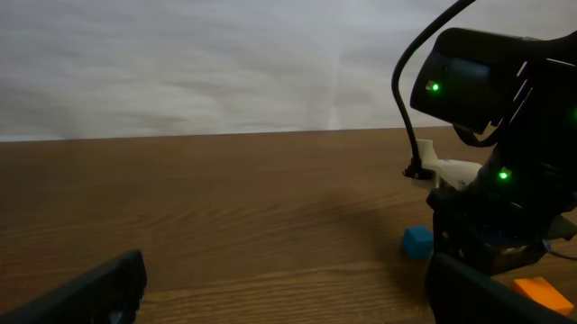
* **farther one between the point at [413, 57] and the point at [508, 280]:** the point at [413, 57]
* **estimated depth of the point at [417, 150]:** 11.5 inches
* **closer to camera (the point at [203, 297] vs the point at [203, 140]):** the point at [203, 297]
* **which nearer the point at [254, 301] or the point at [286, 124]:** the point at [254, 301]
